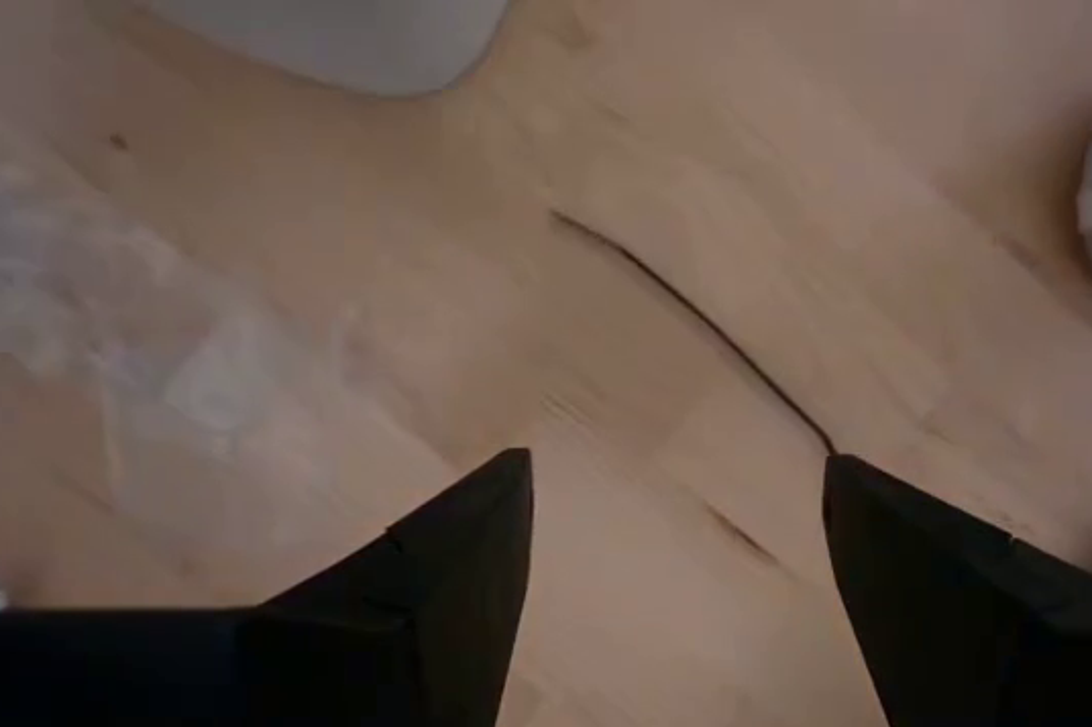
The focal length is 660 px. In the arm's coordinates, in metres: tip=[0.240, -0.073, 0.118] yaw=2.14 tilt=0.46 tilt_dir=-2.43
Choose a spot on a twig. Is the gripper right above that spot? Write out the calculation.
Twig: at (703, 318)
Spot straight below the gripper: (669, 456)
Offset right in the picture ≈ 0.012 m
Offset up in the picture ≈ 0.048 m
Picture right, in the arm's axes = (cos(yaw), sin(yaw)) = (cos(2.14), sin(2.14)) = (-0.539, 0.842)
Picture up, in the arm's axes = (-sin(yaw), cos(yaw)) = (-0.842, -0.539)
Move = offset right × picture right + offset up × picture up = 0.012 × (-0.539, 0.842) + 0.048 × (-0.842, -0.539) = (-0.047, -0.016) m
Goal = tip + move = (0.240, -0.073) + (-0.047, -0.016) = (0.193, -0.089) m
Distance to move = √((-0.047)² + (-0.016)²) = 0.050 m
Lined up (within 0.02 m)? 0.050 ≥ 0.02, so no
